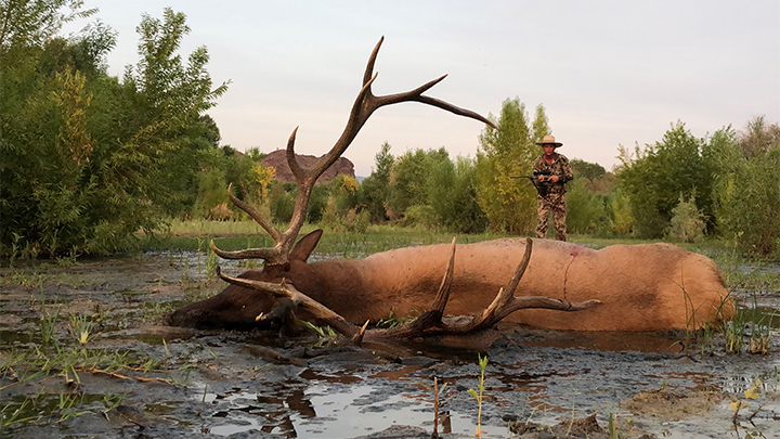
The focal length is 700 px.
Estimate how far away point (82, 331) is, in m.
4.902
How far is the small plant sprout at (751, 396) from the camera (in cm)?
332.2
